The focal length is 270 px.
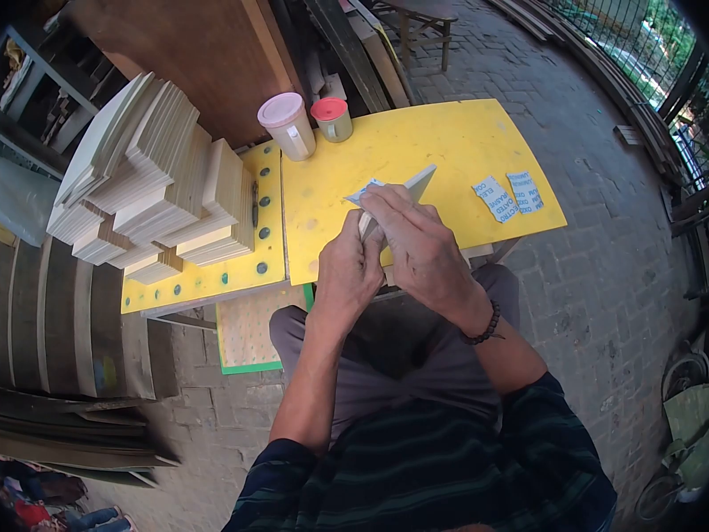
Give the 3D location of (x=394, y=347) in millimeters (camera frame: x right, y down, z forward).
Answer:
(149, 304, 981)

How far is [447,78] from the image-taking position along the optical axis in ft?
4.262

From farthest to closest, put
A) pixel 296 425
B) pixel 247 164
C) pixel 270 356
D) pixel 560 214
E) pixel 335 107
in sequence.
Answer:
pixel 270 356 > pixel 247 164 > pixel 335 107 > pixel 560 214 > pixel 296 425

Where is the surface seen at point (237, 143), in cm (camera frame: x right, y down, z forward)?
(-29.4, -30.9, 59.3)

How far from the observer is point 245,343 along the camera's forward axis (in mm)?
865

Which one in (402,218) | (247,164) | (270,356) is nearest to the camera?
(402,218)

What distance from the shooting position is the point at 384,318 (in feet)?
3.444

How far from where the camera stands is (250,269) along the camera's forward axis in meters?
0.549

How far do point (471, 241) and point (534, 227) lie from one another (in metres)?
0.148

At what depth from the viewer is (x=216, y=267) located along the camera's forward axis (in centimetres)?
56.9

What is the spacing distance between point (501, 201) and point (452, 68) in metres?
1.448

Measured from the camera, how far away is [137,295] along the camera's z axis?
0.583 m

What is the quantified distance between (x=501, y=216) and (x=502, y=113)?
0.325m

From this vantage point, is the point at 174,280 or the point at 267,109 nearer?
the point at 267,109

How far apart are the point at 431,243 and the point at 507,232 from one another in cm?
33.1

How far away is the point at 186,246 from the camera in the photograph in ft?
1.626

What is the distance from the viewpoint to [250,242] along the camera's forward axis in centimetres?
55.1

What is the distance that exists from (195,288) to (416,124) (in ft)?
2.148

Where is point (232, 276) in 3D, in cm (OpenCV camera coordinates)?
(-26.7, 2.3, 55.5)

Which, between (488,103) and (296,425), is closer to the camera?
(296,425)

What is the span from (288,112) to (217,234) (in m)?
0.280

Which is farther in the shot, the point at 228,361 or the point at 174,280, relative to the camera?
the point at 228,361

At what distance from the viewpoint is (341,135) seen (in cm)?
57.0
